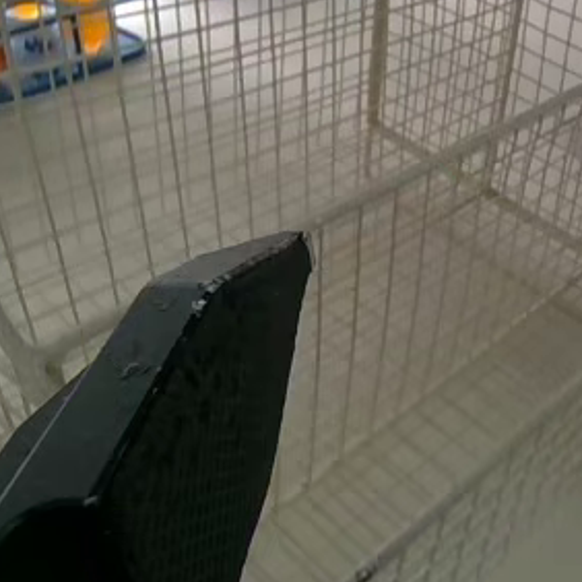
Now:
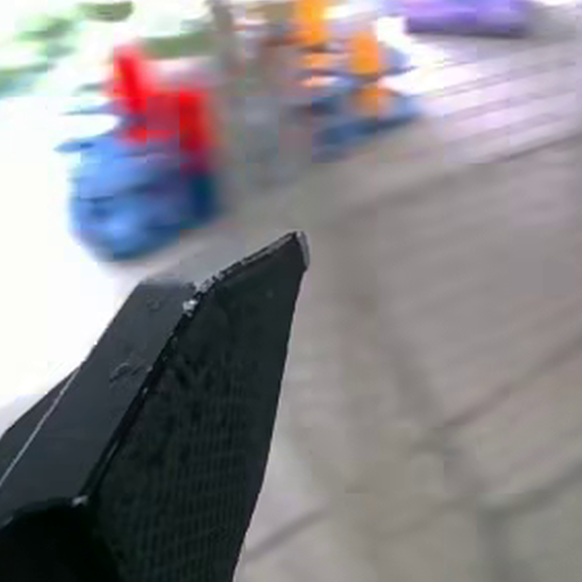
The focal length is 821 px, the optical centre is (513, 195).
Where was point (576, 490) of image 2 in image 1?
hidden
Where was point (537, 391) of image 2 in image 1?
hidden
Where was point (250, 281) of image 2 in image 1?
on the gripper
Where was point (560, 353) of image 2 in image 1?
hidden
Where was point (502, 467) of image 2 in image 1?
hidden
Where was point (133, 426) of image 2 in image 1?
on the gripper
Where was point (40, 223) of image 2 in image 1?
out of view
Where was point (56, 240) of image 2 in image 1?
out of view
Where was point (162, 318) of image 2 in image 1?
on the gripper
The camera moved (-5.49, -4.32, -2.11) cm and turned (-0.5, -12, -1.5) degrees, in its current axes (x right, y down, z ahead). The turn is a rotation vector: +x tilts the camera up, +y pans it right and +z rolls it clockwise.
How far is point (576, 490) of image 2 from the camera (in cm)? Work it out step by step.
In image 1: hidden, so can't triangulate
Depth ≈ 34.3 cm
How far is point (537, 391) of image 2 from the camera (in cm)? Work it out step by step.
In image 1: hidden, so can't triangulate
Depth ≈ 38.5 cm
